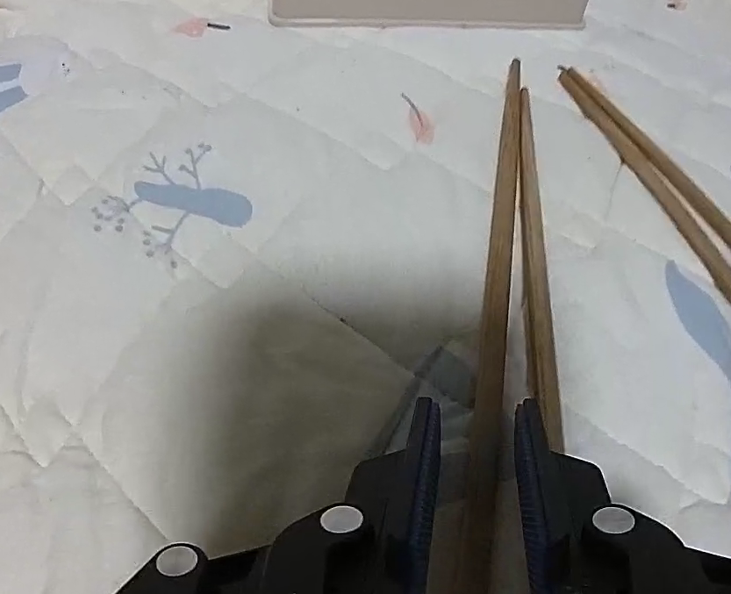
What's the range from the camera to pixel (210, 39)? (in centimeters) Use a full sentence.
The distance between the lens and pixel (210, 39) is 24.8 cm.
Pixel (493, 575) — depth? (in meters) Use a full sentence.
Along the camera's viewing axis, pixel (493, 575) is 0.111 m out.
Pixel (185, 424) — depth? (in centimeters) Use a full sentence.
From the lens, pixel (185, 424) is about 13.2 cm away.
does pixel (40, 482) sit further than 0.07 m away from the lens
yep
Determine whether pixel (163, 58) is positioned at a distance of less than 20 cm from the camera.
nope
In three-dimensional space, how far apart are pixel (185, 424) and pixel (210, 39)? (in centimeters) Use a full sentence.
Going straight from pixel (185, 424) to pixel (210, 39) covers 20.2 cm.
